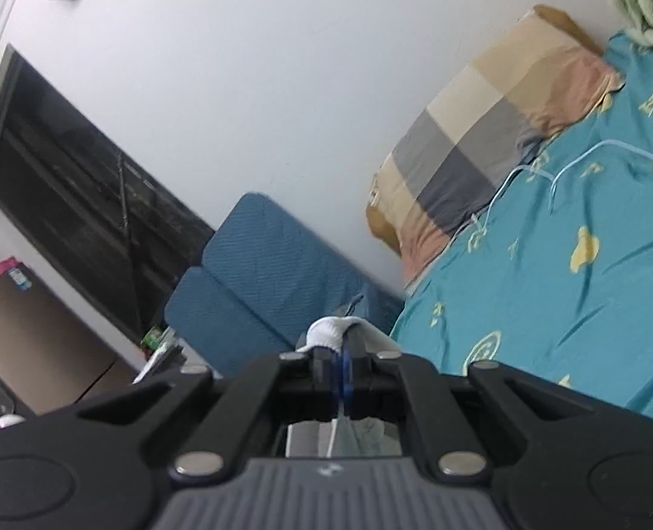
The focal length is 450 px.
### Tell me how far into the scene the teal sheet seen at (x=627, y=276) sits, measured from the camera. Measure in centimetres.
42.2 cm

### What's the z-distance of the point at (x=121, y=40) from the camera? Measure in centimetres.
143.2 cm

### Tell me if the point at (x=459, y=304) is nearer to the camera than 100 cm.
yes

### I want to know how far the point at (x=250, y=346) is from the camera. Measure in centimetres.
166.1 cm

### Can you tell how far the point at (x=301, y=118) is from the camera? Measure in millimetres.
1409 mm

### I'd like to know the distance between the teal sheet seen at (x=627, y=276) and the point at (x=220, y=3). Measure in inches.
56.1 in

